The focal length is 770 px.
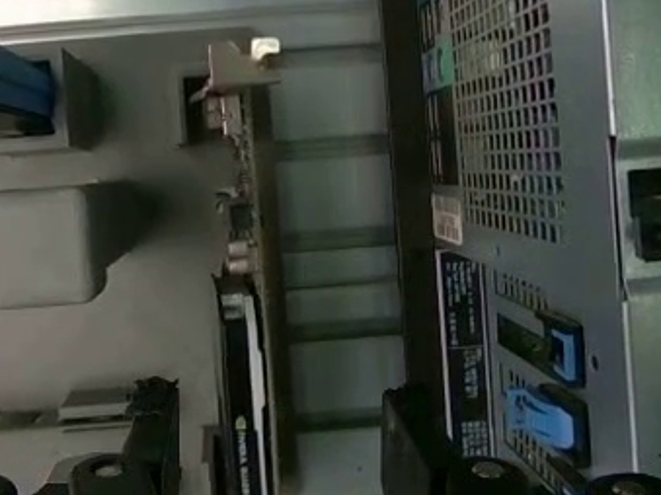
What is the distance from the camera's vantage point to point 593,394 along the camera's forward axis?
0.637 ft

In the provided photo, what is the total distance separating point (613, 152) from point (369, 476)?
0.718 feet

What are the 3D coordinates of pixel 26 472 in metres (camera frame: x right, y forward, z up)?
(-0.127, 0.315, -0.094)

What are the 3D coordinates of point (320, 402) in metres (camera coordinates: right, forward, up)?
(-0.005, 0.343, -0.067)

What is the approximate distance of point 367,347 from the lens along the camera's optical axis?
1.124ft

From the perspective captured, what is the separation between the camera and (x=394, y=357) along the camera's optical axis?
344mm

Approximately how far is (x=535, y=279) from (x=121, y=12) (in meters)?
0.203

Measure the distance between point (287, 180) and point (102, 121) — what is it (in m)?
0.083

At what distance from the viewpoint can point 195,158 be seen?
0.320 meters

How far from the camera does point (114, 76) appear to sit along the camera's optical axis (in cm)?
31.2

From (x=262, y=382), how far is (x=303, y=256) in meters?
0.090

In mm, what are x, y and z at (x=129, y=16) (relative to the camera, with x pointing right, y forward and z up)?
(-86, 315, 99)

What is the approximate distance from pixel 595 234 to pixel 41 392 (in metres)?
0.239

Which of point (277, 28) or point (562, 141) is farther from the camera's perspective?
point (277, 28)

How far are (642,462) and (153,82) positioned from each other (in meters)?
0.228

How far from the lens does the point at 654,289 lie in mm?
175

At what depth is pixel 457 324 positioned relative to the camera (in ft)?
1.077

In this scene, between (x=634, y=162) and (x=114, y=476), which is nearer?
(x=114, y=476)

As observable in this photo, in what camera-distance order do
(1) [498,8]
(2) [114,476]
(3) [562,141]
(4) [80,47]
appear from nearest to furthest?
(2) [114,476]
(3) [562,141]
(1) [498,8]
(4) [80,47]

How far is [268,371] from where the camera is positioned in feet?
0.839

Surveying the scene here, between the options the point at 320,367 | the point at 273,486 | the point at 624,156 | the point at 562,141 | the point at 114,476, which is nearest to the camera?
the point at 114,476

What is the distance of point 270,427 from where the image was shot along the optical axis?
26.0 cm
